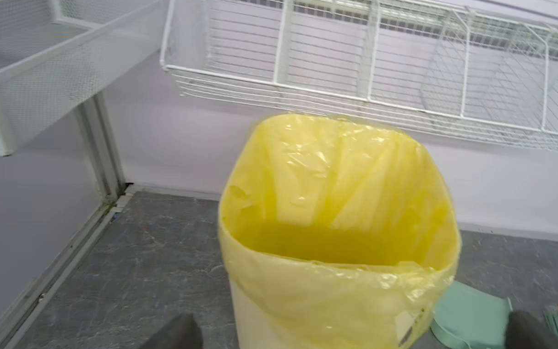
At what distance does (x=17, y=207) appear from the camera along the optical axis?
0.518 metres

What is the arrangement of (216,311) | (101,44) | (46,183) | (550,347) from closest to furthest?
(550,347)
(101,44)
(216,311)
(46,183)

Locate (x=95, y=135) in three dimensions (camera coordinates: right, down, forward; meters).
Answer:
(-0.305, -0.066, 0.614)

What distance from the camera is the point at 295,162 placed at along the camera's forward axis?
0.410m

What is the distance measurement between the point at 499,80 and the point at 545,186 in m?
0.289

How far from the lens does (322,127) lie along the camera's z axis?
38.2cm

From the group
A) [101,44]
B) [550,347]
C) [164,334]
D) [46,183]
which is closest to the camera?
[550,347]

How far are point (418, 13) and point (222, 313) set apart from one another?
48.9cm

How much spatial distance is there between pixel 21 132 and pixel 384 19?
40.8cm

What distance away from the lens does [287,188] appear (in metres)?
0.431

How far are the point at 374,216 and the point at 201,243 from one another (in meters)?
0.306

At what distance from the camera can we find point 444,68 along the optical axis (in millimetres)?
450

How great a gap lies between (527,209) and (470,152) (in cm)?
21.9

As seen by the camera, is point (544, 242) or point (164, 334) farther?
point (544, 242)

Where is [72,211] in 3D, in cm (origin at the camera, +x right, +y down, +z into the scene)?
(-33.7, 5.6, 61.7)

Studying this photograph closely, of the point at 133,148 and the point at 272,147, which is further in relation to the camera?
the point at 133,148

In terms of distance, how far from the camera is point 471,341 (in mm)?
438

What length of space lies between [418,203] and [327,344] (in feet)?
0.551

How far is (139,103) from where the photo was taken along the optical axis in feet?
1.951

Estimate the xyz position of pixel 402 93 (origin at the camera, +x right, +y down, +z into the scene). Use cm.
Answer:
(21.0, -12.9, 48.7)

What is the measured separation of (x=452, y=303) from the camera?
1.585 ft

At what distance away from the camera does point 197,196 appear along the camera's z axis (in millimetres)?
664

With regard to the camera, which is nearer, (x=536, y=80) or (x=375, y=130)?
(x=375, y=130)
